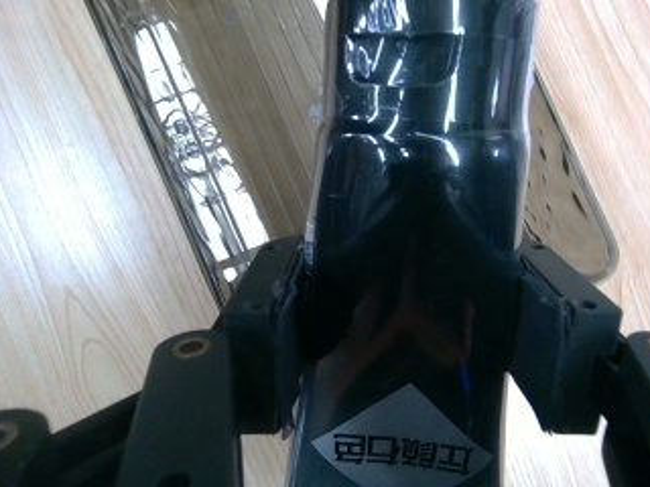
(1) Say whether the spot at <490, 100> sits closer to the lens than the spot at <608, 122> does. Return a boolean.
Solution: True
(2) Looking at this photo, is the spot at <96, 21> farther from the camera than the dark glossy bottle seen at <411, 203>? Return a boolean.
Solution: True
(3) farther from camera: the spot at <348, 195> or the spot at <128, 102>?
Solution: spot at <128, 102>
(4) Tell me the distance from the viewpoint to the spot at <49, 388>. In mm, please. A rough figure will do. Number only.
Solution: 261
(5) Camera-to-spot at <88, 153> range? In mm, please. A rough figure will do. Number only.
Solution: 261
